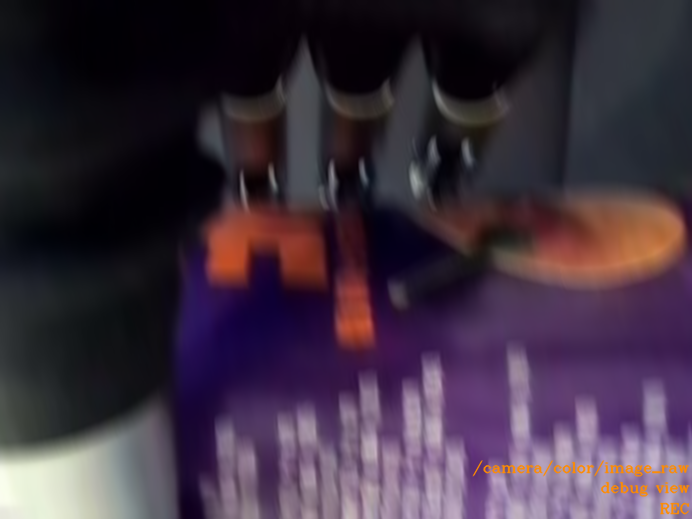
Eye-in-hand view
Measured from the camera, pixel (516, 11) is 8.8 centimetres away.
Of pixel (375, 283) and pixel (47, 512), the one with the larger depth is pixel (375, 283).
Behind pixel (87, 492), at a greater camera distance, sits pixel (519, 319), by 3.2 centimetres.
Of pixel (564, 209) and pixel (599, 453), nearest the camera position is pixel (599, 453).
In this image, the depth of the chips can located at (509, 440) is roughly 8.7 centimetres.
